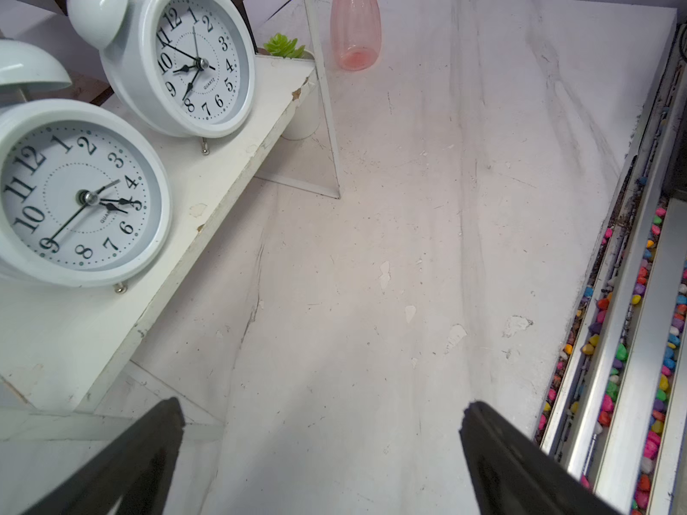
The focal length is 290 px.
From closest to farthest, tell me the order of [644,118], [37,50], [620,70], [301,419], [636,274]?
[37,50], [301,419], [636,274], [644,118], [620,70]

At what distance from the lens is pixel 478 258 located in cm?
32.6

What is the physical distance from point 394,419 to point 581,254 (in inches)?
9.88

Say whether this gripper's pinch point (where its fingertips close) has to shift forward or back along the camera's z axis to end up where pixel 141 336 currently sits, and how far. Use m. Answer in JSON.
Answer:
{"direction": "forward", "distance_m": 0.062}

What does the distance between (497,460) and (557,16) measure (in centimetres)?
70.9

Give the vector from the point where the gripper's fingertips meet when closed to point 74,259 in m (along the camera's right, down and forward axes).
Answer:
(-0.124, -0.049, 0.035)

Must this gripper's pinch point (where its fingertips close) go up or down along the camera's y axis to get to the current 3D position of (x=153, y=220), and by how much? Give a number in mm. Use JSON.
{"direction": "up", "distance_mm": 70}

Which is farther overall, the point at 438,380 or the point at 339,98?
the point at 339,98

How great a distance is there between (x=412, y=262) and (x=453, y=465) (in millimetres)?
179

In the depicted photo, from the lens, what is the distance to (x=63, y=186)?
12.4 cm

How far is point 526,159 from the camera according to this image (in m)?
0.38

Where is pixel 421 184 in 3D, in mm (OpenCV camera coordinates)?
(100, -90, 383)

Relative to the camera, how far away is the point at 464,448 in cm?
9.9

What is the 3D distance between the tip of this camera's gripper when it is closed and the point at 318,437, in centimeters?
19.6

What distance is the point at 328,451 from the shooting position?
25.5 centimetres

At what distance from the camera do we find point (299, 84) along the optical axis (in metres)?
0.23

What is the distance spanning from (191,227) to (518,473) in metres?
0.19

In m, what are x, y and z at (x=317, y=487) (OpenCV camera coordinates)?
(-0.023, 0.182, 0.245)

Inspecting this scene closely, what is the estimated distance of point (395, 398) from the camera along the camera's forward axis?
0.885 ft

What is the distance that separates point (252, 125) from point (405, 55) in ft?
1.42

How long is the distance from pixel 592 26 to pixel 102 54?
691mm

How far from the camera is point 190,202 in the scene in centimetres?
18.8

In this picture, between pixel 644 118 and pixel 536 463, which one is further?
pixel 644 118

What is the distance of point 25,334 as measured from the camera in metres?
0.16

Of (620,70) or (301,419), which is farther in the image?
(620,70)

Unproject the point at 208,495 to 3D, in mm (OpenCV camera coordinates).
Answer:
(-120, 197, 249)

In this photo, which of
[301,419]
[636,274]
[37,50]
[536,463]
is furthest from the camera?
[636,274]
